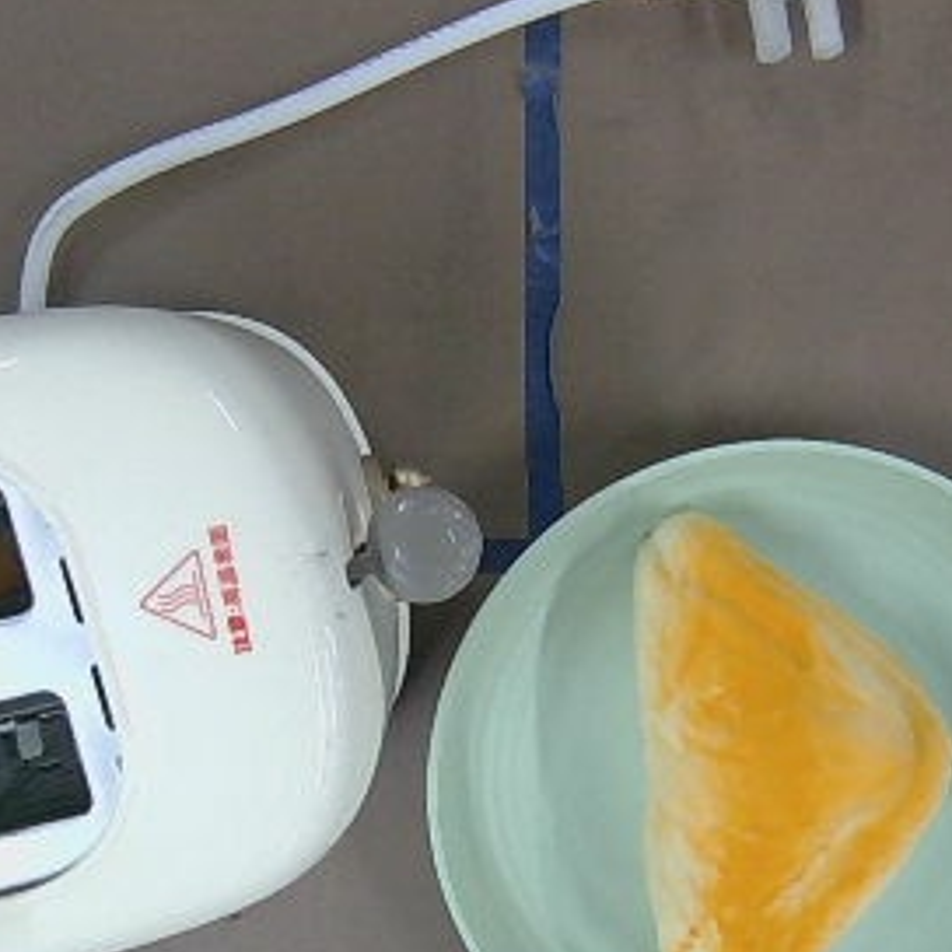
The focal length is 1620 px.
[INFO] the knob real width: 2.4 centimetres.
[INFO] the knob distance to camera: 33.5 centimetres.
